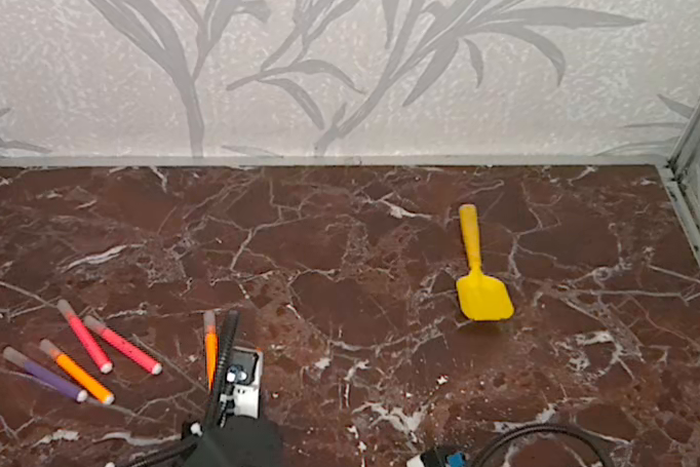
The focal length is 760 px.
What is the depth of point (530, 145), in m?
1.27
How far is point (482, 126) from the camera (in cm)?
124.2
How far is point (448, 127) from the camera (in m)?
1.24
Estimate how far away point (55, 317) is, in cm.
104.8
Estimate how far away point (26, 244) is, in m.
1.14
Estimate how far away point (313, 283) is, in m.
1.09
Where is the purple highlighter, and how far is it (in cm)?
(14, 357), 100.1 cm
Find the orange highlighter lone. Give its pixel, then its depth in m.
(104, 394), 0.965 m
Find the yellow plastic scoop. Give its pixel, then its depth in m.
(482, 297), 1.060 m
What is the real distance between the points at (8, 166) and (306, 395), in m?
0.64
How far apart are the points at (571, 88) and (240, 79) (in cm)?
51.8
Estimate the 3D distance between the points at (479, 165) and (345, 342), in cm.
41.2
